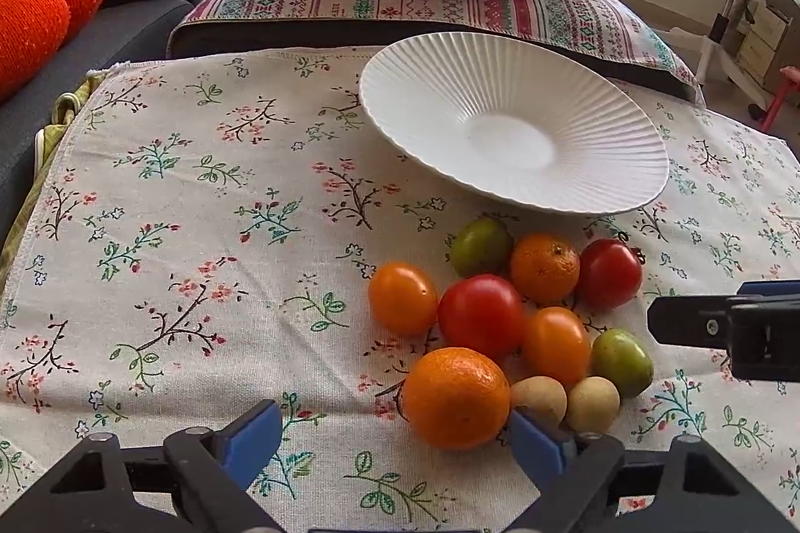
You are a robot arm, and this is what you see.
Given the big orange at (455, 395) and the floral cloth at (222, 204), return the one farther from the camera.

The floral cloth.

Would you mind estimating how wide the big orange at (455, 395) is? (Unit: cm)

Roughly 4.3 cm.

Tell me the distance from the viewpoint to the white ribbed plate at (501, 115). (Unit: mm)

Roughly 309 mm.

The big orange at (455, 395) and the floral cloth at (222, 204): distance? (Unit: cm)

Roughly 18.1 cm.

